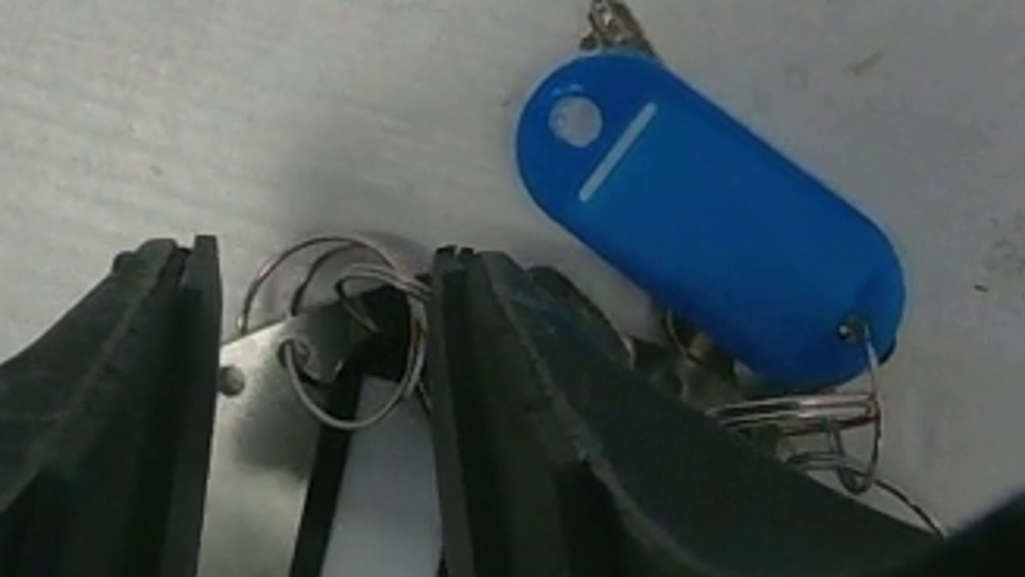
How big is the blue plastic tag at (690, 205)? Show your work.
Physical size ≈ 5.1 cm
Edges: (536, 90), (888, 352)
Size in pixels = √((888 − 536)² + (352 − 90)²) = 439 px
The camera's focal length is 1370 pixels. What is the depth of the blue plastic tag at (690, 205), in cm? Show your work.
Depth = focal length × physical size ÷ size in pixels = 1370 × 5.1 ÷ 439 = 15.9 cm
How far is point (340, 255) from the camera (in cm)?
17.3
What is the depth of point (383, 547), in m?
0.176
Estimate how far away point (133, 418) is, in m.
0.102
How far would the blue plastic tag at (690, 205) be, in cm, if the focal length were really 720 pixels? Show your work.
Depth = focal length × physical size ÷ size in pixels = 720 × 5.1 ÷ 439 = 8.4 cm
